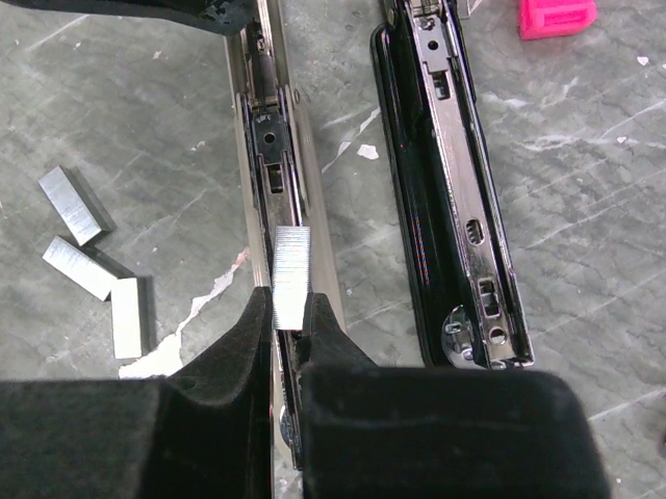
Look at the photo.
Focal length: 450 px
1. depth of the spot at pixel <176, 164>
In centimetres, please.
19.6 centimetres
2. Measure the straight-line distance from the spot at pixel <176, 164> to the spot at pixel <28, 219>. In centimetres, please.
7.2 centimetres
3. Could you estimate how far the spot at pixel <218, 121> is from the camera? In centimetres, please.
19.7 centimetres
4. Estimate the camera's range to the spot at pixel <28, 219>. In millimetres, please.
196 millimetres
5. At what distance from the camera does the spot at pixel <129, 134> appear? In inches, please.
7.8 inches
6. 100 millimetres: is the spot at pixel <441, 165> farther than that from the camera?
yes
